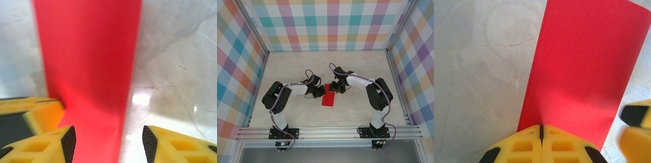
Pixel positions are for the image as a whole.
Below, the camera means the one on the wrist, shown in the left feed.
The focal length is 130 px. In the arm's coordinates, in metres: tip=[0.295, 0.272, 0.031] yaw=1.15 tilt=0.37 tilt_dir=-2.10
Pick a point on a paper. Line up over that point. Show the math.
Paper: pixel (88, 61)
Going straight down, the gripper lands at: (119, 111)
Offset right in the picture ≈ -0.026 m
Offset up in the picture ≈ 0.041 m
Picture right, in the arm's axes = (cos(yaw), sin(yaw)) = (cos(1.15), sin(1.15)) = (0.408, 0.913)
Picture up, in the arm's axes = (-sin(yaw), cos(yaw)) = (-0.913, 0.408)
Move = offset right * picture right + offset up * picture up = -0.026 * (0.408, 0.913) + 0.041 * (-0.913, 0.408) = (-0.048, -0.007) m
New position = tip + move = (0.295, 0.272) + (-0.048, -0.007) = (0.247, 0.265) m
Distance to move = sqrt((-0.048)^2 + (-0.007)^2) = 0.049 m
Lined up already (within 0.02 m)? 0.049 >= 0.02, so no
